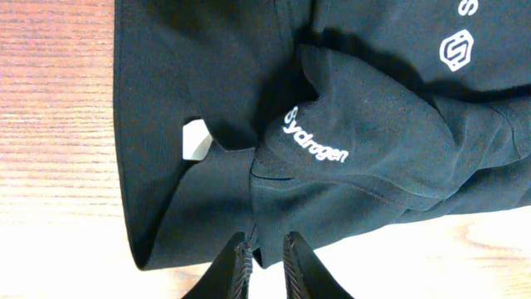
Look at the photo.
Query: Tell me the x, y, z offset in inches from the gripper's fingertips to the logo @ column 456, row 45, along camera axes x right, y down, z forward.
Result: [4.6, -3.9, 2.7]
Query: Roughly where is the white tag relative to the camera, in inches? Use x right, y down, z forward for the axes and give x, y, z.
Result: [-1.8, -0.4, 6.6]
